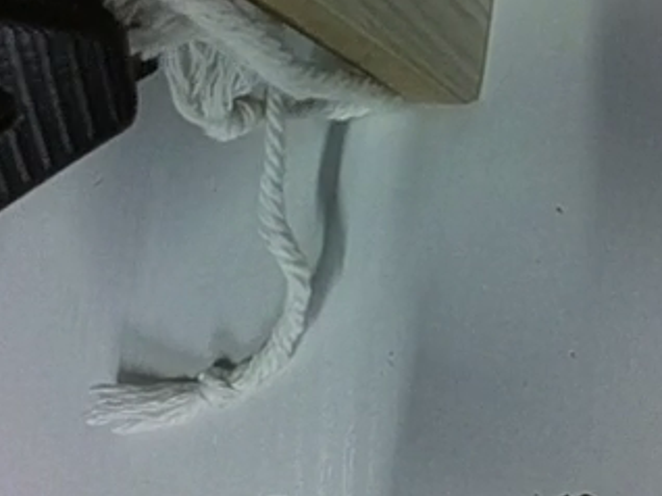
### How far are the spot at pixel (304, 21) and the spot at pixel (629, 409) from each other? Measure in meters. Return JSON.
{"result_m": 0.092}

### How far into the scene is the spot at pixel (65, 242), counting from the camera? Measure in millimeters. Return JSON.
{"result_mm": 204}

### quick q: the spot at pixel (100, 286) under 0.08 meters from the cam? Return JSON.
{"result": false}

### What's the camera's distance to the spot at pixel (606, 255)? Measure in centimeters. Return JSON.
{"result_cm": 13.2}

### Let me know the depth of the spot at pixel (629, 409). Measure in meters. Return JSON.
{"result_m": 0.127}

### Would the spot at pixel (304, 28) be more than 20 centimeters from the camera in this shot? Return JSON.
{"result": false}

